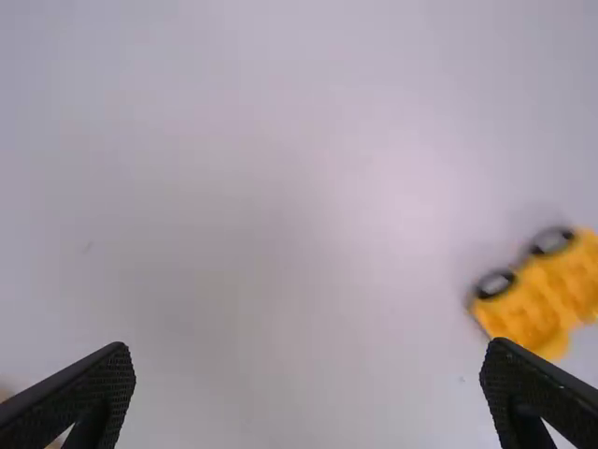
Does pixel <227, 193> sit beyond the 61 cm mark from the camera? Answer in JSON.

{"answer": false}

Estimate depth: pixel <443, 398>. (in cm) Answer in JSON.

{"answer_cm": 26.8}

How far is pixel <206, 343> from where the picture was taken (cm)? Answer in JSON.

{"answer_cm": 26.6}

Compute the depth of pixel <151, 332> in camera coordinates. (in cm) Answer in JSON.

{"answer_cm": 26.6}

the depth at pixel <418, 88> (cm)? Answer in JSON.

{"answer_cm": 25.3}

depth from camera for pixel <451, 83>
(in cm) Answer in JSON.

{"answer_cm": 25.2}

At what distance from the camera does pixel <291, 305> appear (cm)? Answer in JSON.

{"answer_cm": 26.4}

